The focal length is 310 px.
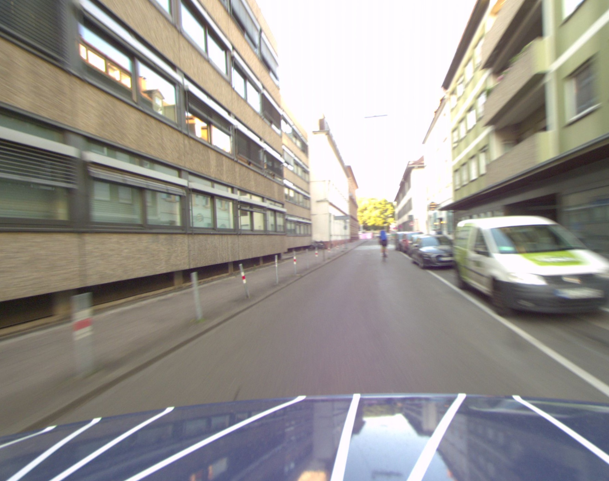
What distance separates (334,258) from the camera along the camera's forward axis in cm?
2273

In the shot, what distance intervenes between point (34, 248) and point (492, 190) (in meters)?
13.1

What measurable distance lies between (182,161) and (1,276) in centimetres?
545

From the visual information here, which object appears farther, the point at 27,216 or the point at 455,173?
the point at 455,173

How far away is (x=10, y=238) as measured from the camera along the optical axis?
581 cm

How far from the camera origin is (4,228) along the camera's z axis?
5.72m

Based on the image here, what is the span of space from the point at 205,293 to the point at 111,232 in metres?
3.28

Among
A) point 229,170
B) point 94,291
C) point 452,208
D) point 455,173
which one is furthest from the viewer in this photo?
point 455,173

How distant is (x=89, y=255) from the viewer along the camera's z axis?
7131mm

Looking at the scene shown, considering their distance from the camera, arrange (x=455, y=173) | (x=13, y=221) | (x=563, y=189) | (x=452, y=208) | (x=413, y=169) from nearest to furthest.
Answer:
(x=13, y=221) → (x=563, y=189) → (x=452, y=208) → (x=455, y=173) → (x=413, y=169)

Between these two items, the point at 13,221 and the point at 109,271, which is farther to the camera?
the point at 109,271

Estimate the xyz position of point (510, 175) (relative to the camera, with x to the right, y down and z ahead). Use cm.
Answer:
(806, -254, 1085)

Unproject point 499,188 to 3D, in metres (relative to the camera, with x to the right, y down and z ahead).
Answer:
(7.34, -1.93, 10.50)

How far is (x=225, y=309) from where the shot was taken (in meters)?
7.97

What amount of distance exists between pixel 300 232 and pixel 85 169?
83.9ft

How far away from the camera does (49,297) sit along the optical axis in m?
6.32

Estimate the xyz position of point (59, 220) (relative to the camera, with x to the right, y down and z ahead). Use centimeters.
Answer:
(-434, -38, 658)

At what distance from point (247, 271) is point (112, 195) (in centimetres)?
784

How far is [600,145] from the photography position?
17.1 feet

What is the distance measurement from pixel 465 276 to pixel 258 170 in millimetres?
12180

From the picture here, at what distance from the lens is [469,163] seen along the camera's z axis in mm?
17458

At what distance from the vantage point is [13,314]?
6.19 metres

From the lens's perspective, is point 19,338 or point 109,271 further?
point 109,271
